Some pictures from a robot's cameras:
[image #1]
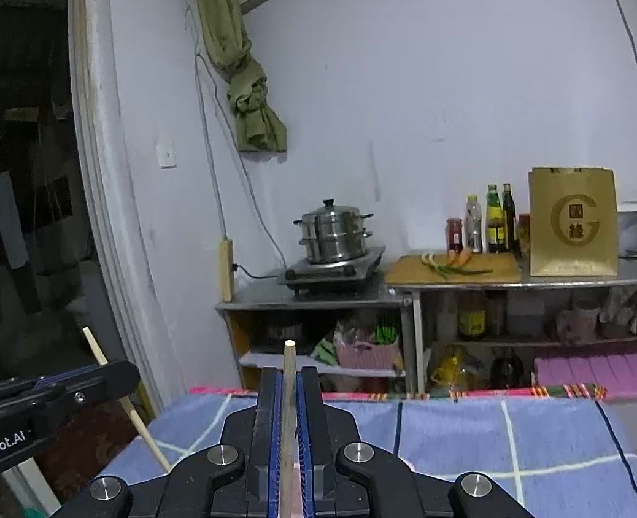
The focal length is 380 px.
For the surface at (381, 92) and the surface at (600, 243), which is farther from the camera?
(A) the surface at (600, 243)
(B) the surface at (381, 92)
B
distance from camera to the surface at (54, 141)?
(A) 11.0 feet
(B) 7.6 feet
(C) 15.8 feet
B
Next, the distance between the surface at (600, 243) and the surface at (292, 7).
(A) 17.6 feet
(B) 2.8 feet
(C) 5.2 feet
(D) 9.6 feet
C
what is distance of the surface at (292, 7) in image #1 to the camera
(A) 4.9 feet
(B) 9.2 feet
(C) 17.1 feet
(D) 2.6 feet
A
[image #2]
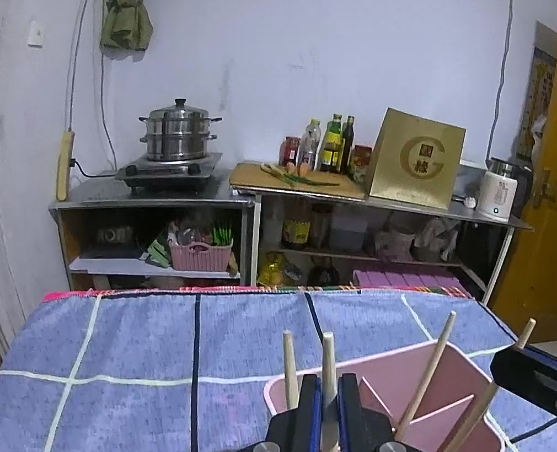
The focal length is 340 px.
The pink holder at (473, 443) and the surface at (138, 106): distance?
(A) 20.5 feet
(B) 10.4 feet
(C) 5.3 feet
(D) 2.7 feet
C
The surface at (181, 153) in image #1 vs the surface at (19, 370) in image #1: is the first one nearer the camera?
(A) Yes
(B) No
A
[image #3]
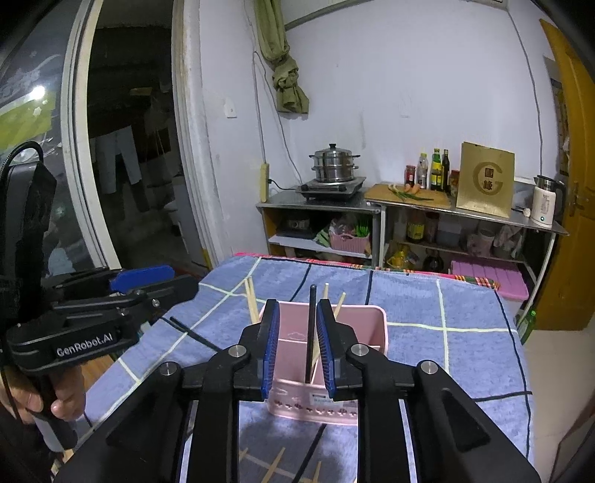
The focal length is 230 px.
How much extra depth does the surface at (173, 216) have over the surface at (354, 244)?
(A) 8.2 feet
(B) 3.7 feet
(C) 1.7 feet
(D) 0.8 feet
B
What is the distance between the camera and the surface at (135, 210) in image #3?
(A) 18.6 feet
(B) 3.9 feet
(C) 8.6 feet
C
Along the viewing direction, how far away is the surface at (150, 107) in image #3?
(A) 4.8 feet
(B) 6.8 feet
B
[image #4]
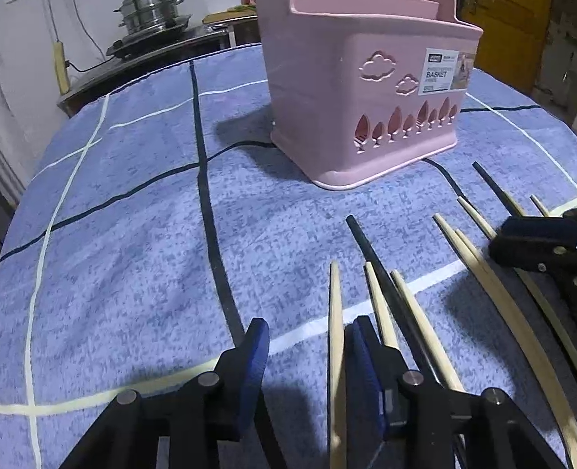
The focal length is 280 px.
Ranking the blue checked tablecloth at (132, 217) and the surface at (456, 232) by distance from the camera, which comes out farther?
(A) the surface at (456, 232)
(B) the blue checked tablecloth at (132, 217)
B
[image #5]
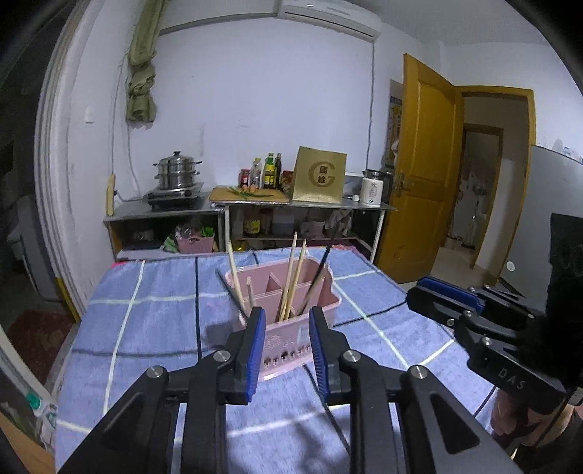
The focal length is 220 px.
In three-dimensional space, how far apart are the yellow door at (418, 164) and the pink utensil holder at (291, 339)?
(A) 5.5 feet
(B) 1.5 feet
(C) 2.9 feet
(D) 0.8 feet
A
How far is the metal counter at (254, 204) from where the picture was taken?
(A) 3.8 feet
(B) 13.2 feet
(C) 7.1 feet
A
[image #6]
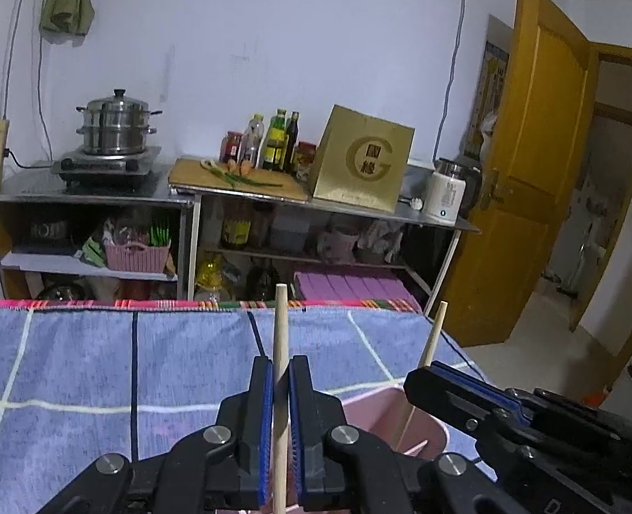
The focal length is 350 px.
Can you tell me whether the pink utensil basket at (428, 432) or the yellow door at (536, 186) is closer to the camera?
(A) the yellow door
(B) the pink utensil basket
B
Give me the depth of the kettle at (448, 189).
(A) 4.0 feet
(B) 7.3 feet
A
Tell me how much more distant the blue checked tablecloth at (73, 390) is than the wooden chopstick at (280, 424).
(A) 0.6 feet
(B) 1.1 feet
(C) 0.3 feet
A
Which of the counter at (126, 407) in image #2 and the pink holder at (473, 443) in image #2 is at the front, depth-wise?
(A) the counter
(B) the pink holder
B
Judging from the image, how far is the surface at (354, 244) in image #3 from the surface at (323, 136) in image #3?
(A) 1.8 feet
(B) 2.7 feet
B
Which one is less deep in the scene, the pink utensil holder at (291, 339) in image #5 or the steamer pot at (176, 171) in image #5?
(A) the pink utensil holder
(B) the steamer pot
A
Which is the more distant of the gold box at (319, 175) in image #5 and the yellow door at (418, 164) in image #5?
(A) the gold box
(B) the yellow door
B
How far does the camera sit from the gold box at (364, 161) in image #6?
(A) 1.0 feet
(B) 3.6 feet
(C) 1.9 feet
B
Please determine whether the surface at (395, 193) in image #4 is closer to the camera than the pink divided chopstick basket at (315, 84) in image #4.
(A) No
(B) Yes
A
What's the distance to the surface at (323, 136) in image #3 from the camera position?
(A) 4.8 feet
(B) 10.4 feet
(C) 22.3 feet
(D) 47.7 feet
A
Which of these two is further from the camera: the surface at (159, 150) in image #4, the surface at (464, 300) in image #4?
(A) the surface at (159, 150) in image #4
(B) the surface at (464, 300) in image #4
A
